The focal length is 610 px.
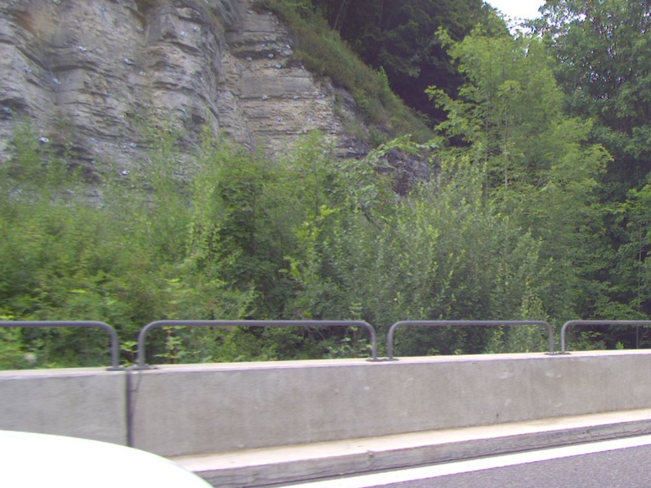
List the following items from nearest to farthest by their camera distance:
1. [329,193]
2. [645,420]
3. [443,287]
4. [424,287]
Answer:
1. [645,420]
2. [424,287]
3. [443,287]
4. [329,193]

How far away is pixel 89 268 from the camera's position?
9666 millimetres

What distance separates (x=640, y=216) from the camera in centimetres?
2534

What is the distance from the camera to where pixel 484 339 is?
10151 millimetres

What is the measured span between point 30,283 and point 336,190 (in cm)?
674

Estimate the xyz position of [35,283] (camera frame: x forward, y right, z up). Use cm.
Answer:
(881, -372, -53)

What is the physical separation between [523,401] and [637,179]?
22580 mm

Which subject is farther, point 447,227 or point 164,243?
point 164,243

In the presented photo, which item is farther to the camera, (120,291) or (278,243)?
(278,243)

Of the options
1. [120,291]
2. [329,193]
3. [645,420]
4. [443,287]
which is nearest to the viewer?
[645,420]

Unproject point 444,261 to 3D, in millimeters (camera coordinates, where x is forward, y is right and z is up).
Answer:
(11082, 2185, -298)

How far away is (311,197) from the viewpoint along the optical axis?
45.8ft

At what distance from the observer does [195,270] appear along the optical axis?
11744 millimetres

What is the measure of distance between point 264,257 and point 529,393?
8404 millimetres

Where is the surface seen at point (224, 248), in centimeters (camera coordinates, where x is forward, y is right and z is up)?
(1349, -206, -11)

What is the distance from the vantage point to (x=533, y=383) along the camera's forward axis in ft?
22.2

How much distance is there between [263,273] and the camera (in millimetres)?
14072

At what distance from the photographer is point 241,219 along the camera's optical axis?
13081 millimetres

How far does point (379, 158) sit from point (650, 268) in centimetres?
1190

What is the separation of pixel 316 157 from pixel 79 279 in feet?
26.9

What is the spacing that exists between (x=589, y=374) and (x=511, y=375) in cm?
123

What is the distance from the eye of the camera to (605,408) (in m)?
6.94

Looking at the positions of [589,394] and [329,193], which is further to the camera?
[329,193]
